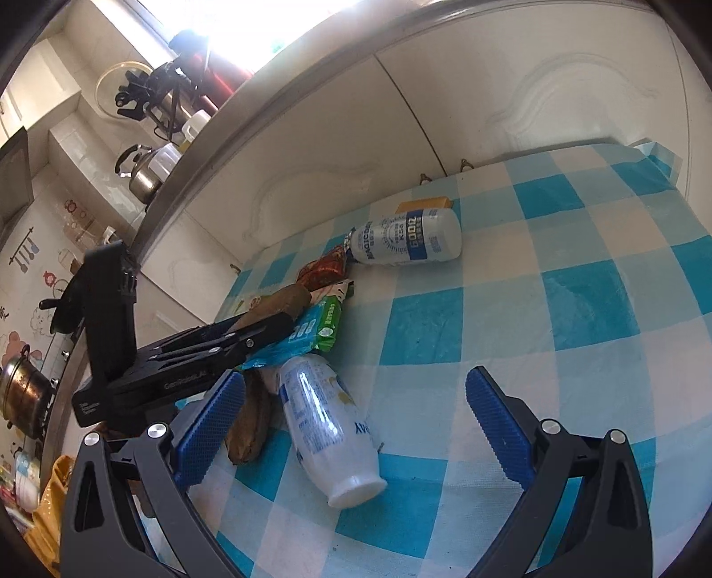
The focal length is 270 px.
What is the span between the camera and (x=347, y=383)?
183 millimetres

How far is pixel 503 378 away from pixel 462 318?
5.0cm

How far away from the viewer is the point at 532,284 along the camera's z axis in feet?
0.48

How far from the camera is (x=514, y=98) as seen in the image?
19.0cm

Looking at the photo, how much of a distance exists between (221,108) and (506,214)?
320mm

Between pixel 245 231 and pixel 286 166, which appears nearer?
pixel 286 166

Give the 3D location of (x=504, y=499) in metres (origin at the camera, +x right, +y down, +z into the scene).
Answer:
(0.067, 0.093, 0.085)

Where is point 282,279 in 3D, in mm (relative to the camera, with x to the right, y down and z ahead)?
(-96, -19, 341)

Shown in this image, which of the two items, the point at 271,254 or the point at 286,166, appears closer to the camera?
the point at 286,166

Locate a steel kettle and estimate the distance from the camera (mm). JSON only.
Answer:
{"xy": [142, 171], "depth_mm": 614}

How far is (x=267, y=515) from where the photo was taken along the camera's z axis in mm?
138

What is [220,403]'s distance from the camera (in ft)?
0.28

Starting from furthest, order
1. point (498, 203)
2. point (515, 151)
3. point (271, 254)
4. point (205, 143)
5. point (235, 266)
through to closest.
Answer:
1. point (235, 266)
2. point (271, 254)
3. point (205, 143)
4. point (515, 151)
5. point (498, 203)

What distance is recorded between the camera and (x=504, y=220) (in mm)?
193

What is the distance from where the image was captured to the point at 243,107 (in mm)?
234

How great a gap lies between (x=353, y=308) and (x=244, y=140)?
0.858ft

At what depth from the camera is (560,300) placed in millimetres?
130

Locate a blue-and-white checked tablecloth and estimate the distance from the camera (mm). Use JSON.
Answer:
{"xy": [578, 303], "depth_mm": 121}

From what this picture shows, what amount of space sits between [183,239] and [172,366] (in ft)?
1.54

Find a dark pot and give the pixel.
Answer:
[22,391]
